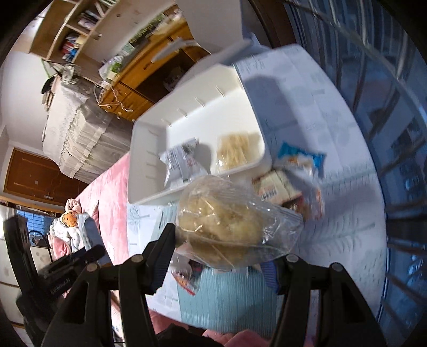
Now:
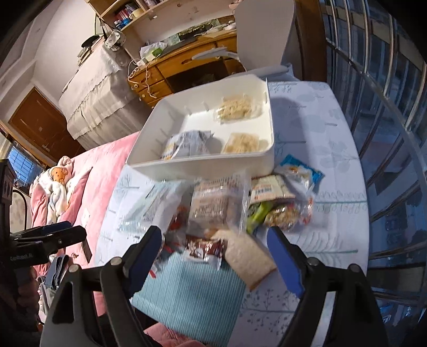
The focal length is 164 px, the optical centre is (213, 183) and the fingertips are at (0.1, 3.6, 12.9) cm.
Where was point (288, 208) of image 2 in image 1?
[298, 205]
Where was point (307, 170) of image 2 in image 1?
[307, 157]
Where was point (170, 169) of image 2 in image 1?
[171, 196]
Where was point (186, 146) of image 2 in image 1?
[176, 167]
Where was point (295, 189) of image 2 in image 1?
[300, 179]
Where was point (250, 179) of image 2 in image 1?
[252, 183]
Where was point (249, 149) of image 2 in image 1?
[241, 149]
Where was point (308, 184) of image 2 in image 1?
[312, 172]
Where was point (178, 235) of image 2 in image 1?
[202, 255]
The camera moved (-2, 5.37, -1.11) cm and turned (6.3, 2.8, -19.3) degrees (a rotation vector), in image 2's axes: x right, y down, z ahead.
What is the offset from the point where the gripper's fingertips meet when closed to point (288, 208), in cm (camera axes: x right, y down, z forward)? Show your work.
Same point in image 1: (298, 205)
Lens distortion: too large to triangulate
Depth by eye ≈ 21.9 cm
Right of the camera ≈ 10.9 cm
Down from the camera ≈ 3.6 cm
From the fingertips = (right, down, depth) - fingertips = (10.9, 3.6, 21.9) - (0.1, 3.6, 12.9) = (10.8, 0.0, 9.0) cm
Would closing now pinch that exact spot? no
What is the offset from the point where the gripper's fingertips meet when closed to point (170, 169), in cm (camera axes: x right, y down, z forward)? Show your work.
Same point in image 1: (171, 196)
Lens distortion: small
Without the rotation = (171, 196) rotated by (-6.3, -2.8, 19.3) degrees = (157, 198)
Parallax in y = 198 - 169 = 29 px
Pixels from centre = 198 - 183 = 15 px
Depth = (focal length × move down - pixels from centre × move ahead) / parallax = (164 × 5.37 - 15 × (-1.11)) / 29 = (880.68 - (-16.65)) / 29 = 897.33 / 29 = 30.9 cm
Right of the camera ≈ -8.5 cm
Down from the camera ≈ -2.7 cm
From the fingertips = (right, down, depth) - fingertips = (-8.5, -2.7, 30.9) - (0.1, 3.6, 12.9) = (-8.6, -6.3, 18.0) cm
Would closing now pinch that exact spot? no
